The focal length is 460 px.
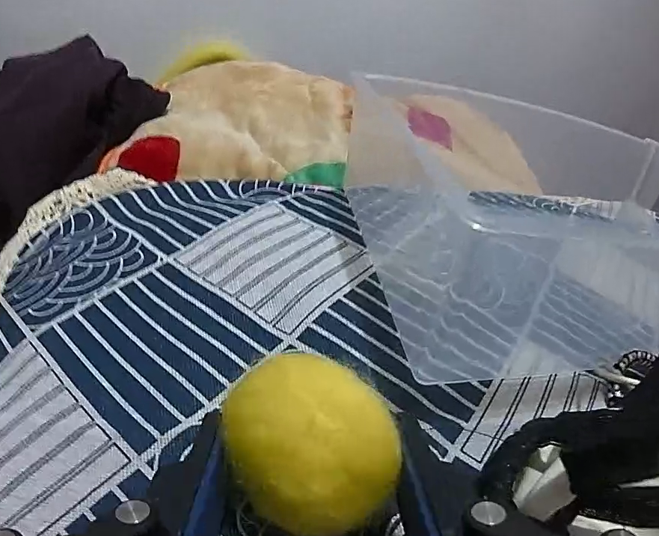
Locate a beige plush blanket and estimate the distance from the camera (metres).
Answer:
(253,119), 0.644 metres

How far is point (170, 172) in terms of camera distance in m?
0.527

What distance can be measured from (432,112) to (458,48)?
1.463 meters

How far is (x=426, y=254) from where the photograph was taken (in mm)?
150

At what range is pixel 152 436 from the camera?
13.1 centimetres

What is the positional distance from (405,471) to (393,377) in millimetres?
72

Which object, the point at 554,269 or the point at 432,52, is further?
the point at 432,52

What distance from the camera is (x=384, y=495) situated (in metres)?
0.095

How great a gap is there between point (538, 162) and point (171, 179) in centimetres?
41.0

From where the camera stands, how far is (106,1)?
45.07 inches

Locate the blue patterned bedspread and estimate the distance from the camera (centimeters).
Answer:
[103, 351], 15.6 centimeters

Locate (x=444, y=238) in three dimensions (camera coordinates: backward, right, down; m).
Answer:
(-0.135, 0.034, -0.009)

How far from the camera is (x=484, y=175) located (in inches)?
11.74

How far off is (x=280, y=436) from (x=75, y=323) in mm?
119

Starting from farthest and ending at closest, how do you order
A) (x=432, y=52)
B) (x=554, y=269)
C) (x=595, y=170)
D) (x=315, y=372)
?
(x=432, y=52), (x=595, y=170), (x=554, y=269), (x=315, y=372)

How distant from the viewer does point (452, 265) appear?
0.132m

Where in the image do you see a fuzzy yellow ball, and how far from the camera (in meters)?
(313,445), 0.090 meters

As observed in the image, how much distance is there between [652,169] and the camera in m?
0.296

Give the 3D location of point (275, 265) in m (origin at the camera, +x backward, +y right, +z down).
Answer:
(-0.210, -0.025, -0.001)

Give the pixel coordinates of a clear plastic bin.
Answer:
[574,269]

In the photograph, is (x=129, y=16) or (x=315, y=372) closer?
(x=315, y=372)
